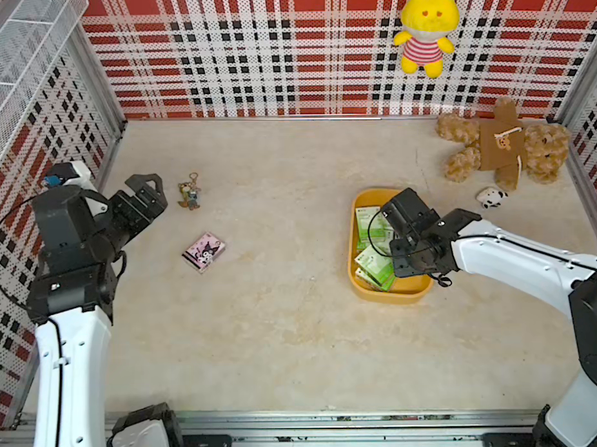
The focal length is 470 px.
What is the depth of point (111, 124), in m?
1.24
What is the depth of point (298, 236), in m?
1.02
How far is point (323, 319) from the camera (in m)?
0.91
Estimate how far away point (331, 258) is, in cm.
99.4
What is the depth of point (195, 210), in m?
1.07
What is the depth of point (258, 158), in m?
1.17
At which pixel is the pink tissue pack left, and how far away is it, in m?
(207, 248), 0.972 m
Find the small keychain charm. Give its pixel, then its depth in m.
(190, 198), 1.070 m
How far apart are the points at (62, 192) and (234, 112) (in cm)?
73.5
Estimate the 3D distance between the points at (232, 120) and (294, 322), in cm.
60.1
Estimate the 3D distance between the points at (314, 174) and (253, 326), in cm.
38.2
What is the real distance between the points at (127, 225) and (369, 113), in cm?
76.7
